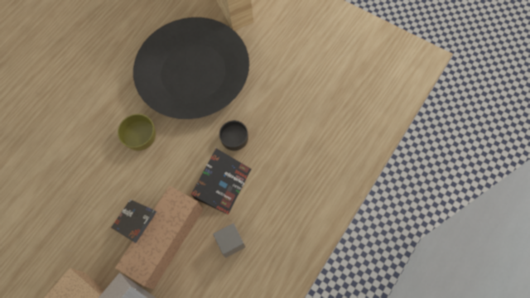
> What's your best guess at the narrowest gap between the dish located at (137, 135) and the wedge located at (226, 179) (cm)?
9.1
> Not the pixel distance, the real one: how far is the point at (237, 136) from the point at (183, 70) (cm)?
13.6
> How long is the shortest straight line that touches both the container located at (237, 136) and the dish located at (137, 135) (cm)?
9.1
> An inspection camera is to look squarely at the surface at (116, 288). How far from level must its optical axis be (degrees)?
51
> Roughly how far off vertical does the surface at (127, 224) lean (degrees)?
48
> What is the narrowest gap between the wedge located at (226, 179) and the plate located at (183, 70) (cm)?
5.2
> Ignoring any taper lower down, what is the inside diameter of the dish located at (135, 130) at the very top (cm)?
4.8
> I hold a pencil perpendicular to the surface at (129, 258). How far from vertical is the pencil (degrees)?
0
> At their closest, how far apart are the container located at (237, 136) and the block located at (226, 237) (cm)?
10.8
